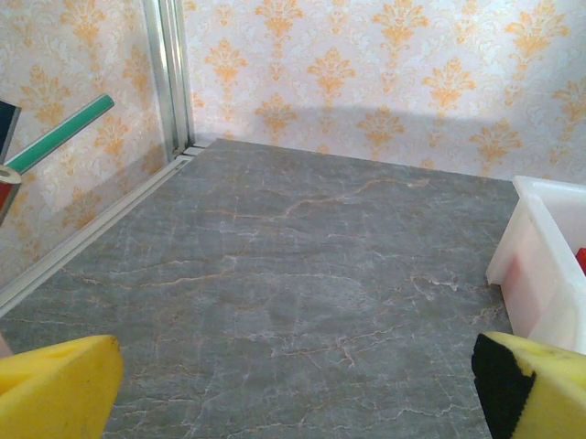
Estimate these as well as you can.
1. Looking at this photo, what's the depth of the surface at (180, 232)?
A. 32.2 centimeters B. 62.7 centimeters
A
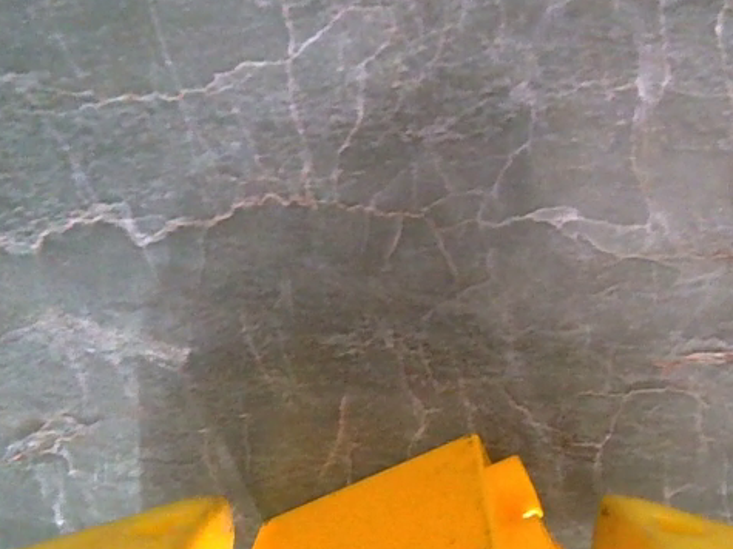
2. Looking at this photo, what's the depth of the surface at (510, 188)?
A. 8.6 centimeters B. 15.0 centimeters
A
